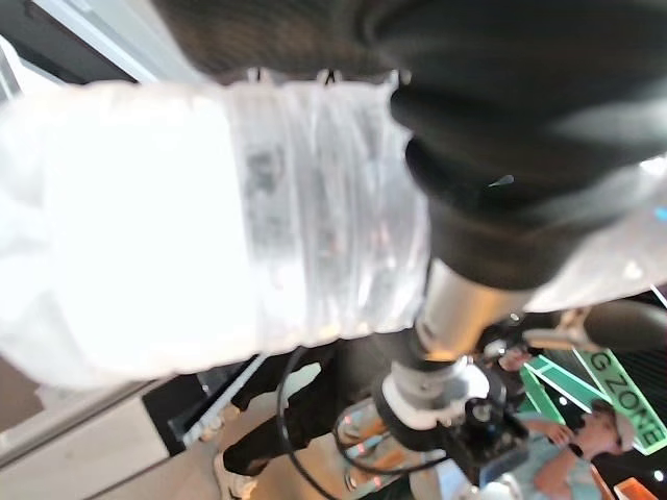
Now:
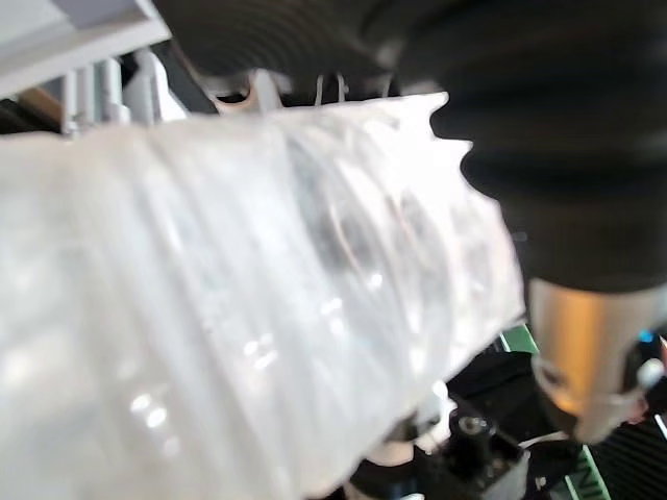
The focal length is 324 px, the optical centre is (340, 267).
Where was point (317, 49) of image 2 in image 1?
on the gripper
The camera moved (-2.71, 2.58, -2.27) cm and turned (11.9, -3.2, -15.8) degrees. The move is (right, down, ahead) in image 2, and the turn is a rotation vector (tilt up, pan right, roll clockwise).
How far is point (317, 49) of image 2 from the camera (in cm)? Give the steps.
Same point in image 1: it moves with the camera, so can't triangulate
Depth by eye: about 5.8 cm
